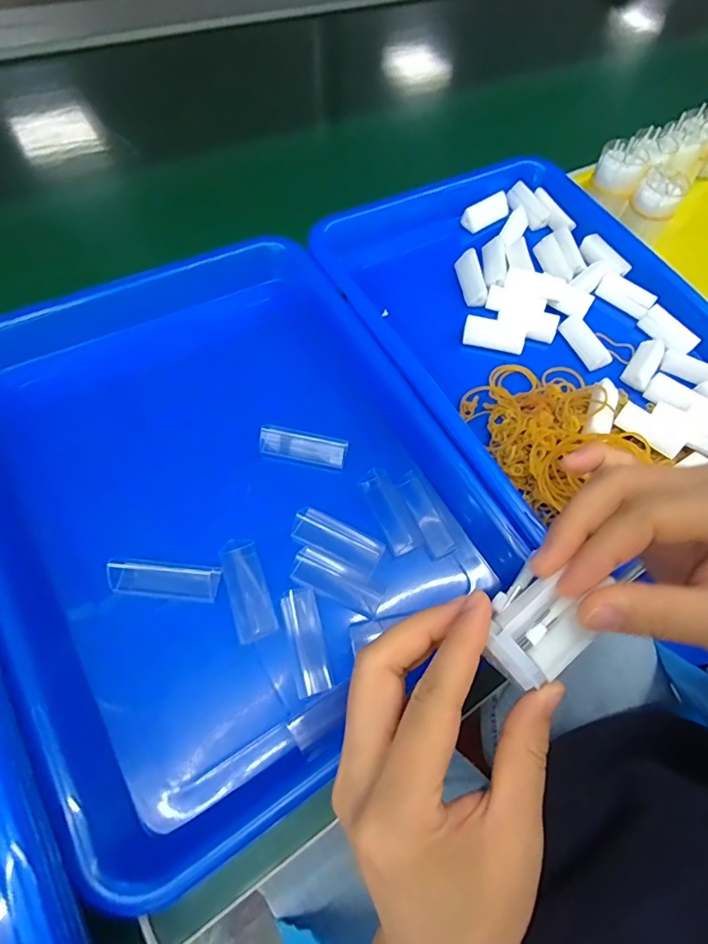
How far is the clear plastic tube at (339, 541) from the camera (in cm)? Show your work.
Edge pixels: (295, 520), (380, 559)
True size ≈ 5.5 cm
Size in pixels = √((380 − 295)² + (559 − 520)²) = 94 px
Focal length ≈ 470 px
Depth = focal length × true size / size in pixels = 470 × 5.5 / 94 = 27.5 cm
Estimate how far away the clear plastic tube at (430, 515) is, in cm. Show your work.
Edge pixels: (404, 478), (446, 555)
True size ≈ 5.4 cm
Size in pixels = √((446 − 404)² + (555 − 478)²) = 88 px
Depth = focal length × true size / size in pixels = 470 × 5.4 / 88 = 28.8 cm
